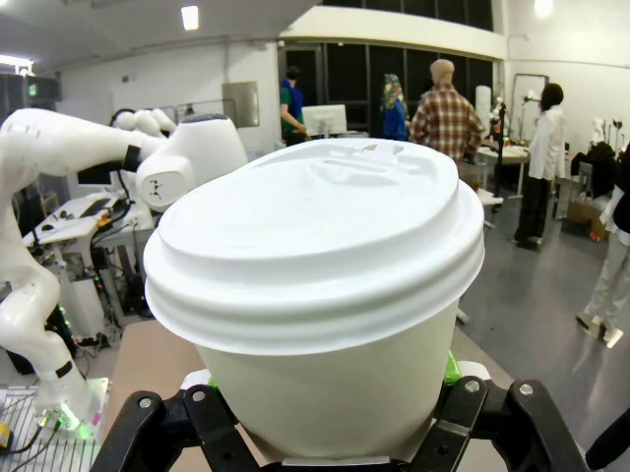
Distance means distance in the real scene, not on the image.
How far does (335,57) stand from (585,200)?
4.839 metres

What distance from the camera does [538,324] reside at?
7.186 ft

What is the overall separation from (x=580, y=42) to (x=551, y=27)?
2.489 ft

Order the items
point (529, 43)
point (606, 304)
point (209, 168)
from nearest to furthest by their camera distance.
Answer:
point (209, 168)
point (606, 304)
point (529, 43)

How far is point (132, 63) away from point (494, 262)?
614.2 centimetres

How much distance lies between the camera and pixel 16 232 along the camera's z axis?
59.7 centimetres

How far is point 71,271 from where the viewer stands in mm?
2039

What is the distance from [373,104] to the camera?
6.543 meters

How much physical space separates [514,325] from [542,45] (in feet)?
19.276

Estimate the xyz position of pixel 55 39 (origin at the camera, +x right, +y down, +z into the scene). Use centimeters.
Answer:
(-306.8, -240.8, 289.1)

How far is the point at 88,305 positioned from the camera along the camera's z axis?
2163 millimetres

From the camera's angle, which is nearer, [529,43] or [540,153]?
[540,153]

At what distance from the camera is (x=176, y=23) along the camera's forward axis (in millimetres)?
3696

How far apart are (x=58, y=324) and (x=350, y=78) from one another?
20.139 feet

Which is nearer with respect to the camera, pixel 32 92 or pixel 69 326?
pixel 69 326

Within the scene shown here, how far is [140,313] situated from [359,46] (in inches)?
234.00

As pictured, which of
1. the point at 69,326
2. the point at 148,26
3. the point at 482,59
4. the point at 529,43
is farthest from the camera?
the point at 482,59

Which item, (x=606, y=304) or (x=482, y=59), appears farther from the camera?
(x=482, y=59)

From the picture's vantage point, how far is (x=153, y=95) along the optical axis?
5.351m

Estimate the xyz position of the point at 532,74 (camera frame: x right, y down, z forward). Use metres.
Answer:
(4.214, -3.298, 5.505)

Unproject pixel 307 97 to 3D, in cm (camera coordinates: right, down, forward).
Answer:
(-14.4, -265.7, 616.4)

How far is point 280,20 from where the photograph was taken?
4270 mm

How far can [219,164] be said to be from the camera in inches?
18.98
